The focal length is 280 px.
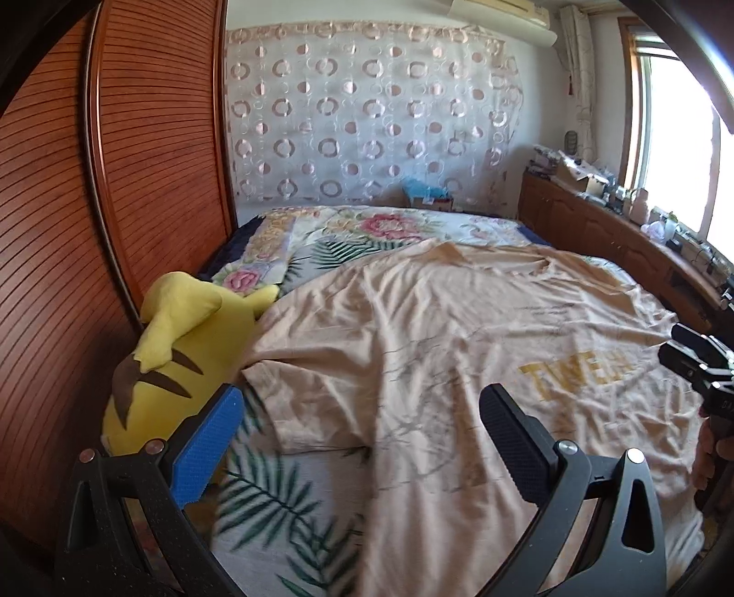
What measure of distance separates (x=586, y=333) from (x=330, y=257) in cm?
35.7

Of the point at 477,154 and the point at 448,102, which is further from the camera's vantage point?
the point at 477,154

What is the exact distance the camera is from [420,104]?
156.8 centimetres

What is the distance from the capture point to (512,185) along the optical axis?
6.179ft

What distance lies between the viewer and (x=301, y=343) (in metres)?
0.25

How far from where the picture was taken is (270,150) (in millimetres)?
1731

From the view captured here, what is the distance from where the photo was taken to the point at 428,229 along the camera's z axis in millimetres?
1219

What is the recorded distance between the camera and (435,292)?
322 mm

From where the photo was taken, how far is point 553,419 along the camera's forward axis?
7.12 inches

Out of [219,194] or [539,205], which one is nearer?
[219,194]

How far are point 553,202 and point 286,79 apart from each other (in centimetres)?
204.8

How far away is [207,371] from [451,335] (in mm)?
344

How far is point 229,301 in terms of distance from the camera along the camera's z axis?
46.5 centimetres

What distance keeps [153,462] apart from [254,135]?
2.16 metres

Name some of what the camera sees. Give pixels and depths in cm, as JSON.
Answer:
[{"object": "floral bedsheet", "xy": [367, 230], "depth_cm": 118.3}, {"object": "yellow plush toy", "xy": [175, 349], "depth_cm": 35.5}, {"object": "wooden wardrobe", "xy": [138, 184], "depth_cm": 49.5}]

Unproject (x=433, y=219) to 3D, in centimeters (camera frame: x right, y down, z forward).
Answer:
(36.9, -44.8, 133.0)

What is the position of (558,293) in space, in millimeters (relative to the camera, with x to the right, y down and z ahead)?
(279, -23, 327)

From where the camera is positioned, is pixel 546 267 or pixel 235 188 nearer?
pixel 546 267
